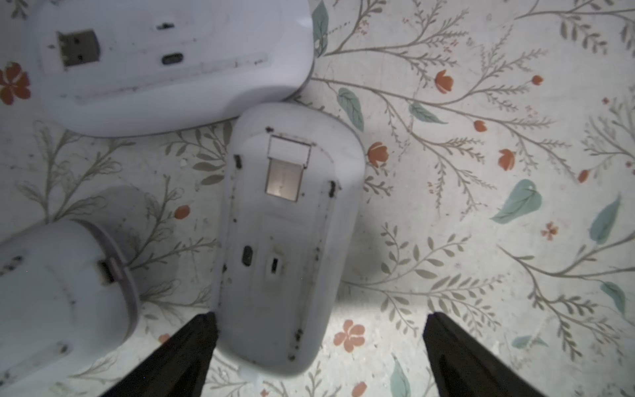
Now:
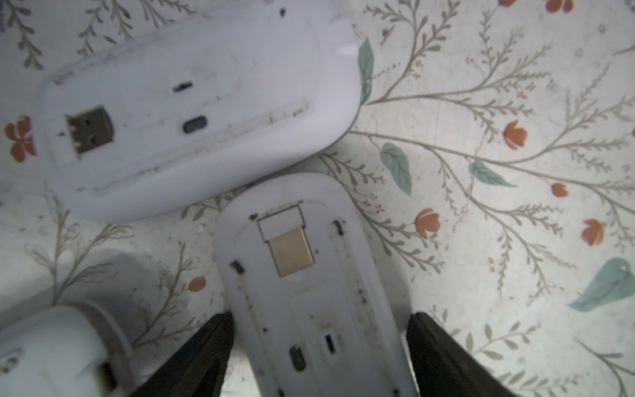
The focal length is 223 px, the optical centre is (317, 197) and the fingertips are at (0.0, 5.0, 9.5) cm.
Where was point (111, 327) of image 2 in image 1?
[107, 239]
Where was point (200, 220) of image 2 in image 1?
[183, 155]
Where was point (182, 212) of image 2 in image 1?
[166, 149]
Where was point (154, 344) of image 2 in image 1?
[144, 268]
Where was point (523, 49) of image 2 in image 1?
[447, 13]
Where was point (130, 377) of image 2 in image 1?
[125, 279]
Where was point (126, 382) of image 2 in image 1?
[123, 281]
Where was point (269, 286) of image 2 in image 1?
[253, 193]
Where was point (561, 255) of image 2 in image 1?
[483, 179]
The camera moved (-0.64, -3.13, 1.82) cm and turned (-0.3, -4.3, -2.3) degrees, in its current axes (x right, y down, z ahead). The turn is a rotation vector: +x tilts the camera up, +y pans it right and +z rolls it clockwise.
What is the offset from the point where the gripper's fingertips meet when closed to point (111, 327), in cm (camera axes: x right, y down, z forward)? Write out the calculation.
Match in image 1: (107, 239)
Lens distortion: small
With the camera's turn undone = (107, 239) rotated by (0.3, 4.3, 2.3) degrees = (135, 228)
Disparity in y = 228 − 327 = -99 px
Pixels from centre = 228 − 197 = 31 px
Depth = (focal length × move down − pixels from centre × move ahead) ÷ disparity = (223 × (-3.13) − 31 × 1.82) ÷ (-99) = (-697.99 − 56.42) ÷ (-99) = -754.41 ÷ (-99) = 7.6 cm
Right of the camera ≈ -7.1 cm
Down from the camera ≈ 4.2 cm
Offset = (right, down, depth) − fingertips = (-7.1, 4.2, 7.6) − (0.0, 5.0, 9.5) = (-7.1, -0.8, -1.9) cm
Is that point where the fingertips would close? no
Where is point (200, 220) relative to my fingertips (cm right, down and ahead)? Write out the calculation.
Match in image 1: (183, 155)
Lens distortion: small
With the camera's turn undone = (183, 155) rotated by (0.3, 4.3, 2.3) degrees = (206, 151)
Disparity in y = 151 − 220 = -69 px
Pixels from centre = 151 − 197 = -46 px
Depth = (focal length × move down − pixels from centre × move ahead) ÷ disparity = (223 × (-3.13) − (-46) × 1.82) ÷ (-69) = (-697.99 − (-83.72)) ÷ (-69) = -614.27 ÷ (-69) = 8.9 cm
Right of the camera = (x − centre x) × depth ÷ focal length = (200 − 317) × 8.9 ÷ 223 = -4.7 cm
Down from the camera = (y − centre y) × depth ÷ focal length = (220 − 197) × 8.9 ÷ 223 = 0.9 cm
Offset = (right, down, depth) − fingertips = (-4.7, 0.9, 8.9) − (0.0, 5.0, 9.5) = (-4.7, -4.1, -0.6) cm
Is that point where the fingertips would close? no
